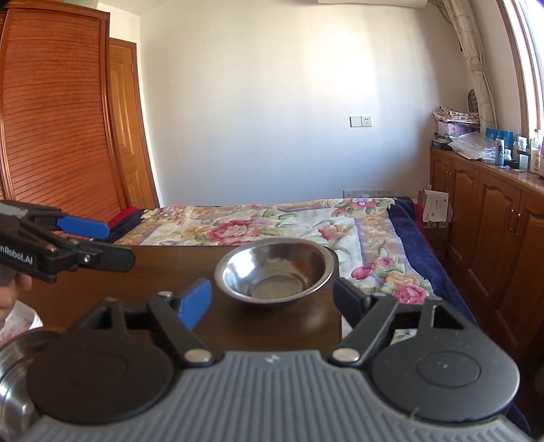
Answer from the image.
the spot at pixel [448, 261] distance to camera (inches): 54.9
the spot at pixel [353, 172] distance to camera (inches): 74.1
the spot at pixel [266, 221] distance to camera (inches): 47.0
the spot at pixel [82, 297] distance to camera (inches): 11.4
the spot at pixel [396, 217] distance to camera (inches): 40.4
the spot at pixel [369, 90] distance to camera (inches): 63.7
